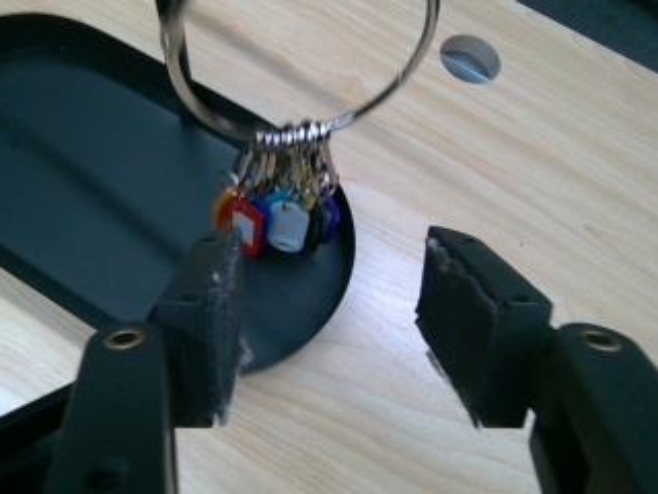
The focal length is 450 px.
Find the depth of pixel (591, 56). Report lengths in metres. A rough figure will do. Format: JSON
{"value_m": 0.39}
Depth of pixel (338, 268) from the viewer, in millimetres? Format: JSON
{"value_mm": 281}
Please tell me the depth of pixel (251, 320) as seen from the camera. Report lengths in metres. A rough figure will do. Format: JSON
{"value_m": 0.26}
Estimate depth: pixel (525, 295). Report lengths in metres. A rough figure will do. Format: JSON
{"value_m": 0.08}
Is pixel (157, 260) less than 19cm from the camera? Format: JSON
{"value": false}
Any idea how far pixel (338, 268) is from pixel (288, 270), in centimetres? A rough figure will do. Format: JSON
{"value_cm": 3}
